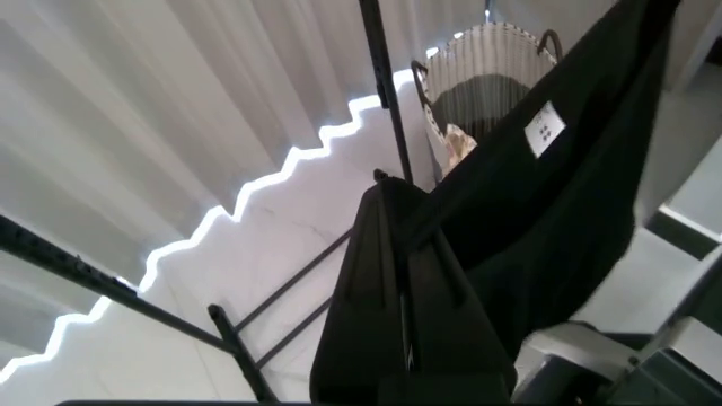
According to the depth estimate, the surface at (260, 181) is 1.42m from the camera.
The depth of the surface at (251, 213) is 1.37m.
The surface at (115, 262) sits 1.19m from the camera.
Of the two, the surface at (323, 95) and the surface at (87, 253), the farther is the surface at (323, 95).
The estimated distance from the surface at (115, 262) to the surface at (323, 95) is 0.92m.
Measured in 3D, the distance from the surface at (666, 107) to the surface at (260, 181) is 1.46m.
